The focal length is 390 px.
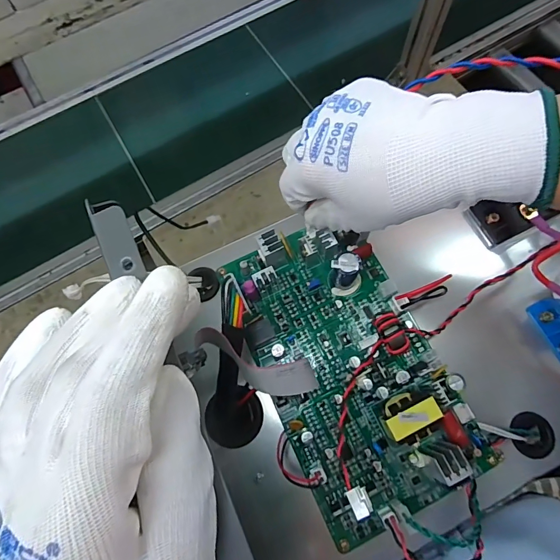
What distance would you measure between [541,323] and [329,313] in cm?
16.6

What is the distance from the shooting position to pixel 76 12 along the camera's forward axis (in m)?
0.377

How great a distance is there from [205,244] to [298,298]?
424 mm

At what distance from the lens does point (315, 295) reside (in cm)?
29.5

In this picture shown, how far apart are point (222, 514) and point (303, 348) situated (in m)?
0.147

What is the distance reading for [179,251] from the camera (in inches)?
26.51

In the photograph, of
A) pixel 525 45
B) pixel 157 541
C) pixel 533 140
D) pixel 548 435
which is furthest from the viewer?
pixel 525 45

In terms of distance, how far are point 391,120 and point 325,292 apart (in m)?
0.140

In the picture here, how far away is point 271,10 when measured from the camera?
2.769ft

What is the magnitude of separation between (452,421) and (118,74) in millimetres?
905

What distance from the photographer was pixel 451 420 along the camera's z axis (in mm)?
251

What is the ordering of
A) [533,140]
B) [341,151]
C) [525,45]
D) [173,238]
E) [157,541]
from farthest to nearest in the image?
[525,45] → [173,238] → [341,151] → [533,140] → [157,541]

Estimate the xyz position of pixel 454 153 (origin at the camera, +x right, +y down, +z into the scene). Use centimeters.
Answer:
(8.2, -6.0, 17.5)

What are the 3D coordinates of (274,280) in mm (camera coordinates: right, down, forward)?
(-3, -1, 298)

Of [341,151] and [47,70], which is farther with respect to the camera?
[47,70]

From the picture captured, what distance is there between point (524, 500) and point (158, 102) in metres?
0.871

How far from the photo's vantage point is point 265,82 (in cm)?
78.7

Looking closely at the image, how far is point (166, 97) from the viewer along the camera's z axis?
32.08 inches

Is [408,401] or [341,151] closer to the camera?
[341,151]

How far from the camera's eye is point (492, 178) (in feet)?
0.561

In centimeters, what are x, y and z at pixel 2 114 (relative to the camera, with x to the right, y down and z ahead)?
(-83.0, -50.2, 115.0)

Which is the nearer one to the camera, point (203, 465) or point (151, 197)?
point (203, 465)

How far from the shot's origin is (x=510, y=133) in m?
0.166
